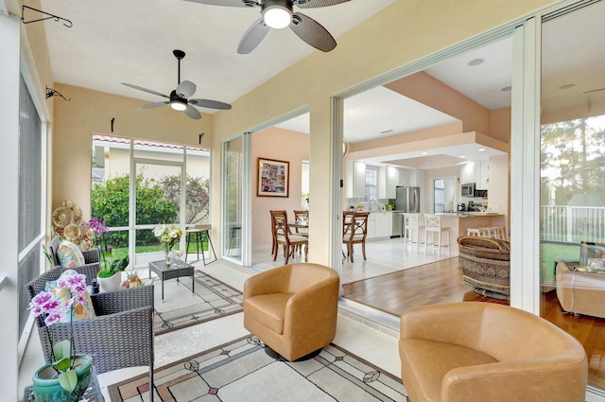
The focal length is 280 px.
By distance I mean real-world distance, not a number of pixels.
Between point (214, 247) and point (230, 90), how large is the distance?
10.3ft

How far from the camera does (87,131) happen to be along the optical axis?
15.4 ft

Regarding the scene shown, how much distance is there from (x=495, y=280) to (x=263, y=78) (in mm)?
4089

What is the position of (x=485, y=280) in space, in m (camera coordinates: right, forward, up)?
(2.08, 3.21, -0.90)

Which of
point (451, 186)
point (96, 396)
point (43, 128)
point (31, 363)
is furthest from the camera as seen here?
point (451, 186)

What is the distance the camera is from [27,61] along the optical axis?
7.71 ft

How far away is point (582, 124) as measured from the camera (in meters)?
1.80

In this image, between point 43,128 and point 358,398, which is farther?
point 43,128

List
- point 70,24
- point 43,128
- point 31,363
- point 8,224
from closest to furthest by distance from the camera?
point 8,224 → point 31,363 → point 70,24 → point 43,128

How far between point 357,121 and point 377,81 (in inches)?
125

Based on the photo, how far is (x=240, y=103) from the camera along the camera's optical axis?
5180 millimetres

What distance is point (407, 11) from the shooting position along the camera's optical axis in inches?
101

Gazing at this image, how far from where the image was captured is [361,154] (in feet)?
25.5

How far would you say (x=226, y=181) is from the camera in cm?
582

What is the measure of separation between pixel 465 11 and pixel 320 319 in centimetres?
265

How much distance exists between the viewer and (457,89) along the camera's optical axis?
513 cm

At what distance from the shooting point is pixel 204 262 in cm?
544

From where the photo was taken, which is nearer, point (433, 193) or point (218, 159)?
point (218, 159)

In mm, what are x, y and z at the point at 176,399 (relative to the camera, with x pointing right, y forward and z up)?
(-785, 1757, -1235)

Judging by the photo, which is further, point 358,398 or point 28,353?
point 28,353

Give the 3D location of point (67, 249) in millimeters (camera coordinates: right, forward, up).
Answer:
(-2367, 2846, -486)

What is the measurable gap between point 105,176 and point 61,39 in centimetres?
233

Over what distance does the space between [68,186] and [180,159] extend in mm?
1869
